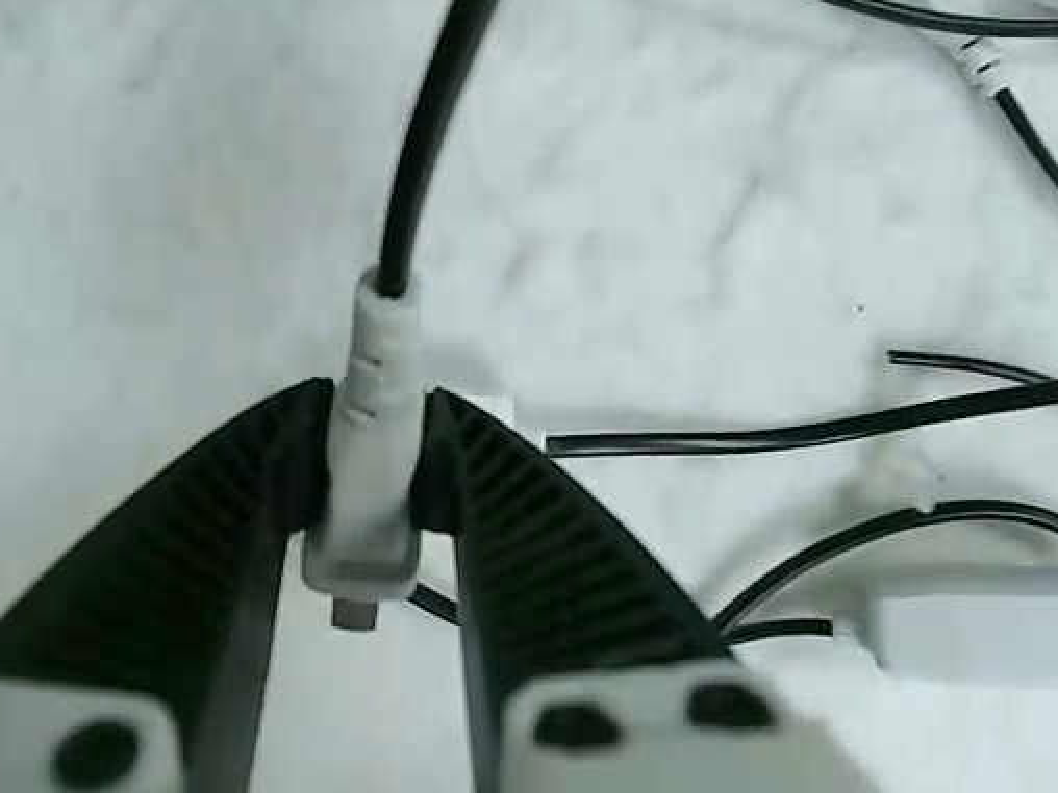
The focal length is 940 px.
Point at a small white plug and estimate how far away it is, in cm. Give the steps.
Position in the image: (361, 558)
Edges: (328, 431), (418, 446)
Size in the image = sqrt((418 - 328)**2 + (446 - 431)**2) = 91 px
Physical size ~ 1.2 cm
Depth = focal length * physical size / size in the image = 940 * 1.2 / 91 = 12.4 cm
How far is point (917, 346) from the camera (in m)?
0.227
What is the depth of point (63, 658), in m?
0.082
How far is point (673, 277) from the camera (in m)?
0.235
